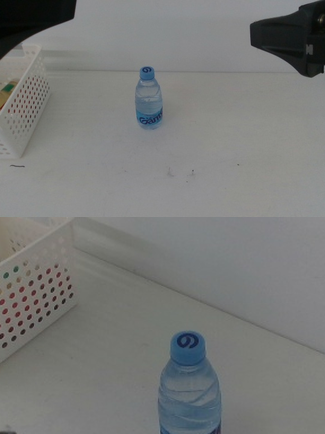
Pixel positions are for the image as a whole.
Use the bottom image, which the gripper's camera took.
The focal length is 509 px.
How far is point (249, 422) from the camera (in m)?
0.579
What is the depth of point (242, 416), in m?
0.585
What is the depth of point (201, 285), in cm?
71.4
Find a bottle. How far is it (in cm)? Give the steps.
Pixel: (188, 403)
Edge pixels: (158, 399), (220, 399)
Size in the image = 220 - 158 = 62 px
True size: about 5.9 cm
Depth = focal length * true size / size in the image = 509 * 5.9 / 62 = 48.4 cm
